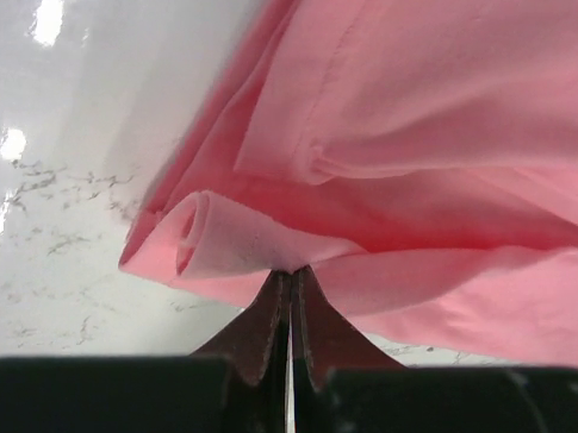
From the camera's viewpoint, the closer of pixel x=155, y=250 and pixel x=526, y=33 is pixel x=526, y=33.
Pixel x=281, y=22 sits 131 millimeters from the camera.
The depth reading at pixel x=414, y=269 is 212 millimeters.
